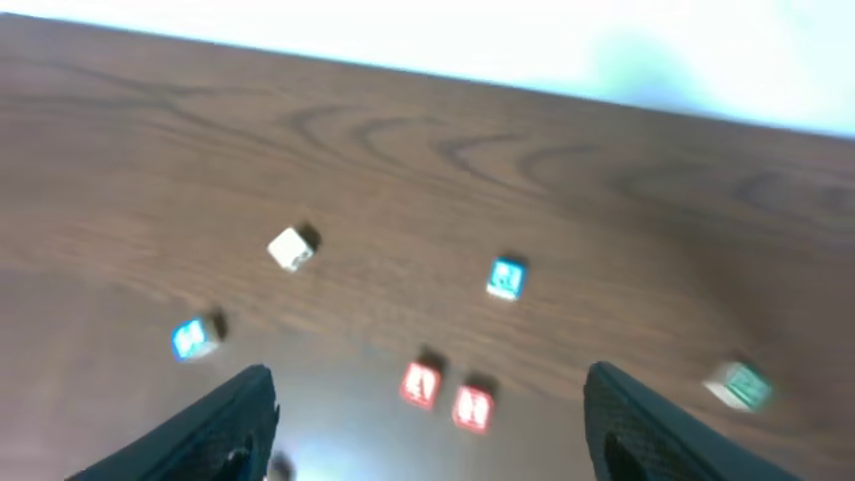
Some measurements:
Q1. Work out how far left or right the green-white block is from the claw.
A. right by 29.0 centimeters B. left by 29.0 centimeters
A1. A.

Q2. how much further does the gripper need to advance to be level with the green-white block
A. 12.8 centimeters B. 23.4 centimeters
A2. B.

